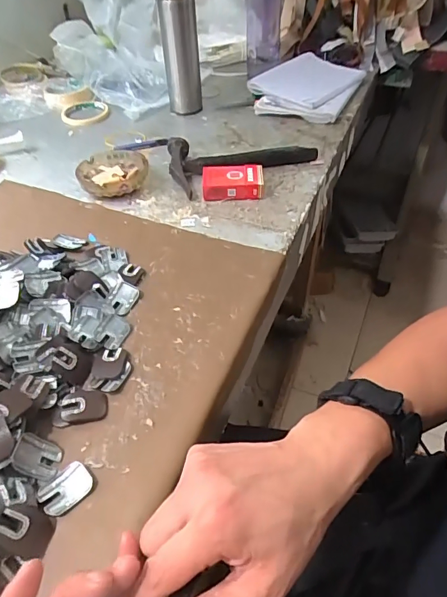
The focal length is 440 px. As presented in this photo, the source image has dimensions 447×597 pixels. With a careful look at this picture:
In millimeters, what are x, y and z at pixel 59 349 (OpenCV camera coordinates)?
(-156, 49, 413)

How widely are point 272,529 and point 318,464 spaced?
5.2cm

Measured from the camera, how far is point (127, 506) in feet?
1.128

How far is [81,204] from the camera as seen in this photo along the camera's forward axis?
25.47 inches

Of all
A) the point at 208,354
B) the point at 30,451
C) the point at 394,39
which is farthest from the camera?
the point at 394,39

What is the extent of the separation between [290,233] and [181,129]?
1.183ft

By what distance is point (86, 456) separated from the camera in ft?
1.224

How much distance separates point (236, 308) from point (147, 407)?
0.481ft

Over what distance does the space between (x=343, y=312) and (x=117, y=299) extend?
1.054 m

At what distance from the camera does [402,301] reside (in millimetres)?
1471

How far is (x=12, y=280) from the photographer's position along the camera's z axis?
456mm

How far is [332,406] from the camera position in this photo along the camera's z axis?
316mm

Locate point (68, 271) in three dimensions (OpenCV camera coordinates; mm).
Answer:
(-178, -31, 502)

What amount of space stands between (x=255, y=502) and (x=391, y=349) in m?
0.191

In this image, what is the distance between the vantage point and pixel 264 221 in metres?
0.594

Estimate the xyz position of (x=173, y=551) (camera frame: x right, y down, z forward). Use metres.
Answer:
(-0.026, 0.131, 0.225)

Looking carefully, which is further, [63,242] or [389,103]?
[389,103]

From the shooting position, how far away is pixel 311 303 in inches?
56.26

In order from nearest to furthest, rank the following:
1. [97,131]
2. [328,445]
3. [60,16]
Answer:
[328,445] < [97,131] < [60,16]

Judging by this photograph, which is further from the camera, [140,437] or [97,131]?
[97,131]

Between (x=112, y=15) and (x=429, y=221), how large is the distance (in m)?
1.235

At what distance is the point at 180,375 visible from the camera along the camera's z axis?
42.2cm
